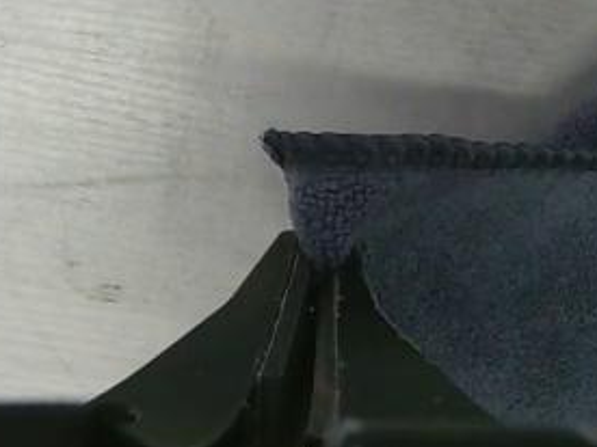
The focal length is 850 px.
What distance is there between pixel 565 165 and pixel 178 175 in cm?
10.7

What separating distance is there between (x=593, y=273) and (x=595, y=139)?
1.37 inches

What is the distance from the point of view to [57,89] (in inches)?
8.63

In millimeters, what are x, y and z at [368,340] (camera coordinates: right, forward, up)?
(8, 97, -13)

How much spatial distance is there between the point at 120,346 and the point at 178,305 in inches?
0.86

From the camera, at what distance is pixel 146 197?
0.231 metres

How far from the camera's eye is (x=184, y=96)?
8.66 inches

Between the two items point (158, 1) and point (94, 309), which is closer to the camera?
point (158, 1)

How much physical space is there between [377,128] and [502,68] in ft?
0.119

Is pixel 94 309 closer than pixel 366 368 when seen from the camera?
No

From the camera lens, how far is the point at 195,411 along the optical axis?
0.256 feet

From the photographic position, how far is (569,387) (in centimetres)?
18.0

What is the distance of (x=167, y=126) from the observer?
22.3 centimetres

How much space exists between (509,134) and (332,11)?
0.058 meters

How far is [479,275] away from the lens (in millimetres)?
169

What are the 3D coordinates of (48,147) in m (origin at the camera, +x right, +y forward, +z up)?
(-0.065, 0.226, 0.020)

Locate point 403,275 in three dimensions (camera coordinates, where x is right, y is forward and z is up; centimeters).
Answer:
(2.1, 16.7, -1.0)

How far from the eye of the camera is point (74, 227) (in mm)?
235

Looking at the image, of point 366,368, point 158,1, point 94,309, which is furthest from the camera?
point 94,309

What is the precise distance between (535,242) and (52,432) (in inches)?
5.72

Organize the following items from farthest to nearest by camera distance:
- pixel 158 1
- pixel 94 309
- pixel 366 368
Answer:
pixel 94 309 → pixel 158 1 → pixel 366 368

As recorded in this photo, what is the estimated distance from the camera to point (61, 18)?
212 mm
